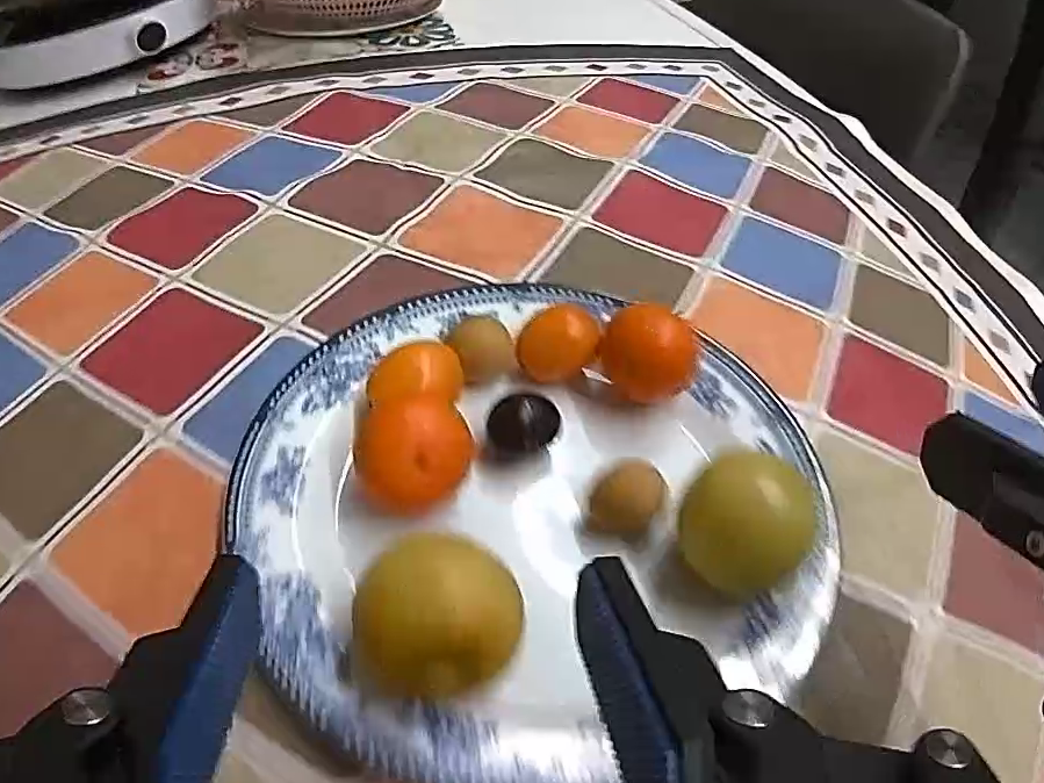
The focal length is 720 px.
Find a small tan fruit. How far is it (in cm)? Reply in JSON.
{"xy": [626, 497], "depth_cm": 22.9}
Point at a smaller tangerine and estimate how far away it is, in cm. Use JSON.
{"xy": [415, 375], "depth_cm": 25.8}
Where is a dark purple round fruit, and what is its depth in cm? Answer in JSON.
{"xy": [525, 424], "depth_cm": 25.0}
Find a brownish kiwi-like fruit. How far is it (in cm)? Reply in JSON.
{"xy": [481, 346], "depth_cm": 27.5}
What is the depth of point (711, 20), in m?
0.68
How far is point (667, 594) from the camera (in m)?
0.22
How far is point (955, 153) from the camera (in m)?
1.15
